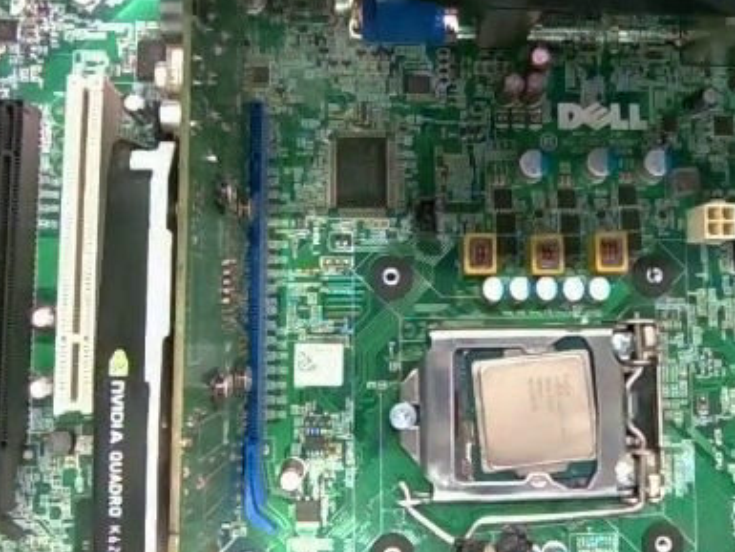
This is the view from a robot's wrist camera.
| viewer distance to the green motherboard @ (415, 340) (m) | 0.210 |
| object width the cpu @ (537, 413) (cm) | 3.2 |
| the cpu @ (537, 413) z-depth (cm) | 20.5 |
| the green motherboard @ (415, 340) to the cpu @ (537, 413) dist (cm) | 3.9 |
